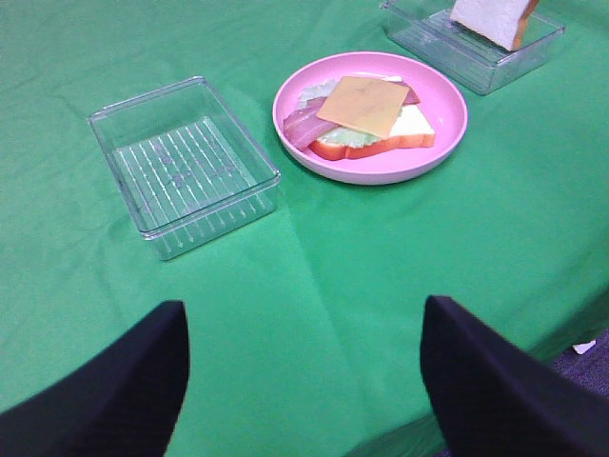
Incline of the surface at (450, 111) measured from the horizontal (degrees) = 42°
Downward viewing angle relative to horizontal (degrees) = 52°
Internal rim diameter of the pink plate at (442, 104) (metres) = 0.187 metres
